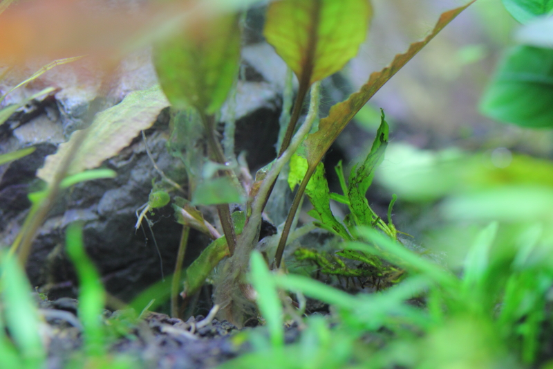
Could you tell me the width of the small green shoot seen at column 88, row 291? 0.2 inches
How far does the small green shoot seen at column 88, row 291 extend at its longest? 1.0 inches
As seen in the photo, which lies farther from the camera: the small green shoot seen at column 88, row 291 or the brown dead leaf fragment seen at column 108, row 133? the brown dead leaf fragment
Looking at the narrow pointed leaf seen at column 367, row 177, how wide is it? 0.2 inches
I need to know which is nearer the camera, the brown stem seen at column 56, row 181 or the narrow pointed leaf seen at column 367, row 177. the brown stem
